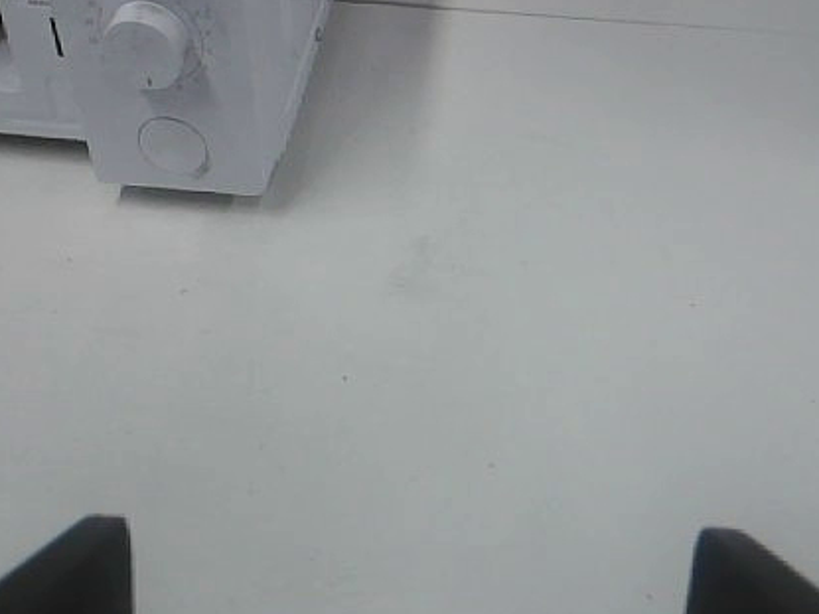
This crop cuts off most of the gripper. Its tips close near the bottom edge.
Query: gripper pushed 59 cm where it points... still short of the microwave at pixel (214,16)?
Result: No
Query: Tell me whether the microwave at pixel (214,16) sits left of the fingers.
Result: Yes
